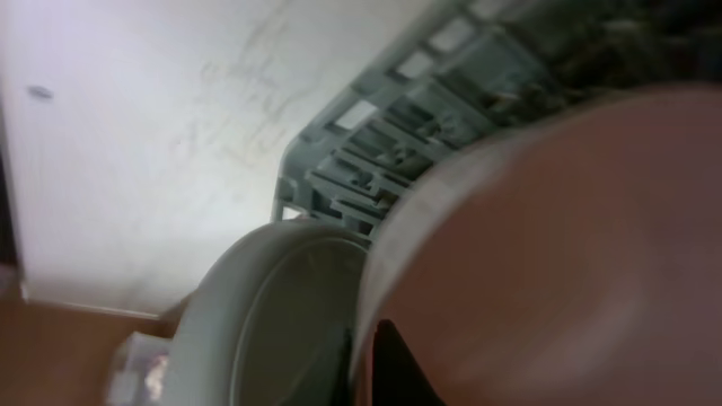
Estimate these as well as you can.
In camera coordinates, the surface at [349, 184] has a depth of 41.9 cm.
In camera coordinates, the surface at [542, 91] has a depth of 26.9 cm.
In camera coordinates, the surface at [121, 248] has a depth of 72.9 cm.
In camera coordinates, the surface at [139, 46] has a depth of 31.5 cm.
In camera coordinates, the surface at [348, 157] has a depth of 40.5 cm.
In camera coordinates, the surface at [187, 67] has a depth of 33.3 cm.
